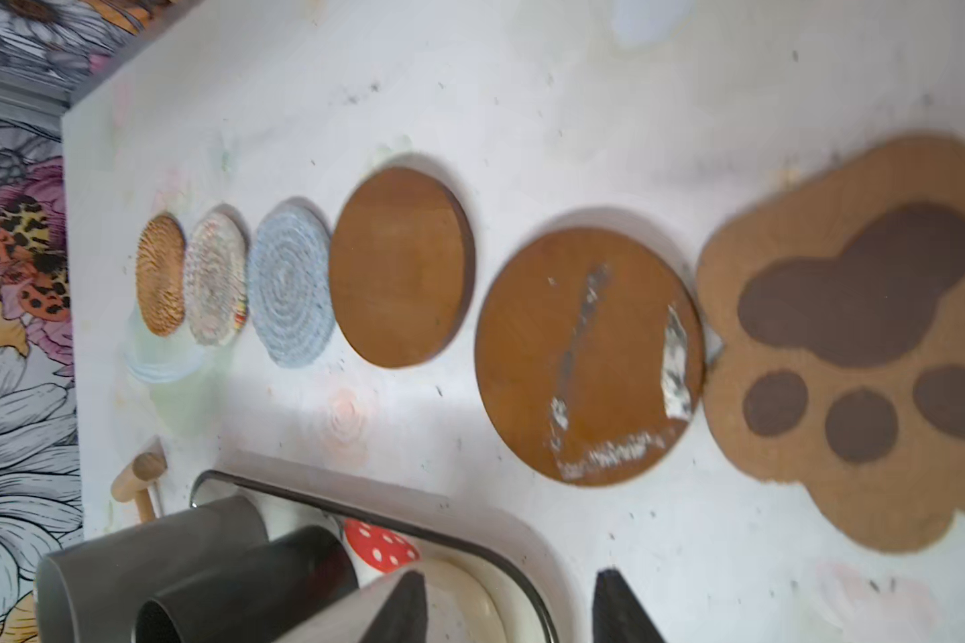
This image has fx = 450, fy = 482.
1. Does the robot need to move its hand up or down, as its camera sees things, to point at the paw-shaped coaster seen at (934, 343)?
Up
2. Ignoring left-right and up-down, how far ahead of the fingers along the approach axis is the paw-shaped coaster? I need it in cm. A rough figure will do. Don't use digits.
Six centimetres
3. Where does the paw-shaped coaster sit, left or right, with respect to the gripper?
Right
